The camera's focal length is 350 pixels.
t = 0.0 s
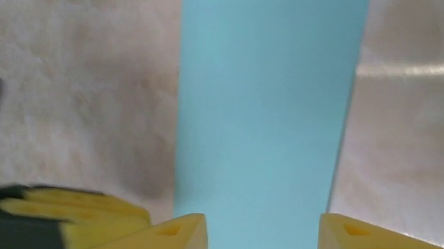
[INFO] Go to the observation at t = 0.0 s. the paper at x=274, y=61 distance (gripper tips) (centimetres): 8.0
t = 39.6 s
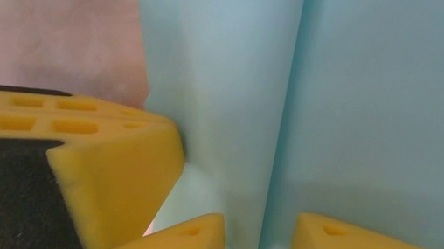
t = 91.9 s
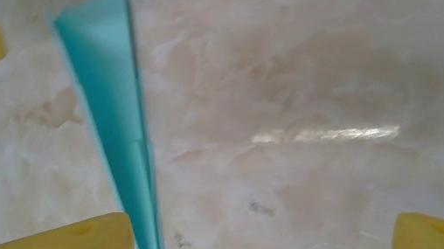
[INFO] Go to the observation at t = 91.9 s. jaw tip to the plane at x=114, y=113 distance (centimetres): 15.0
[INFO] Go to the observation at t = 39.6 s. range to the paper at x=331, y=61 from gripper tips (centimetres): 4.9
